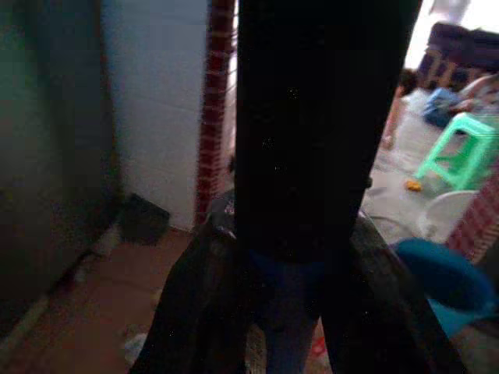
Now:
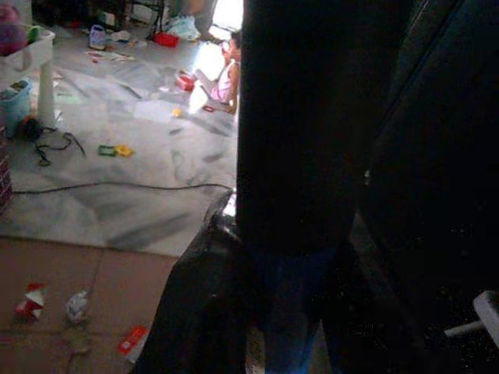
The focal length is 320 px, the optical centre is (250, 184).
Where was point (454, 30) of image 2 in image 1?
out of view
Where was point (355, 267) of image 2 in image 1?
on the gripper
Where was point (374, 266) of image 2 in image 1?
on the gripper
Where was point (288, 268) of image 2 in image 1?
on the gripper
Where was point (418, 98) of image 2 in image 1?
out of view
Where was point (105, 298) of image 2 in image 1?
hidden
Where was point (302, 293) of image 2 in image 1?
on the gripper
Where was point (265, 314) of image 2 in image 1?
on the gripper
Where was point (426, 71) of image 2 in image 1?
out of view
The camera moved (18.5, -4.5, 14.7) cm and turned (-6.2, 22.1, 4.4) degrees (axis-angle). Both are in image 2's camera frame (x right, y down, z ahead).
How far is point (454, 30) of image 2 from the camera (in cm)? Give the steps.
In image 1: out of view, so can't triangulate
Depth by eye ≈ 71.4 cm
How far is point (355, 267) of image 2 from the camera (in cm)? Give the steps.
In image 1: it moves with the camera, so can't triangulate
Depth by eye ≈ 6.1 cm
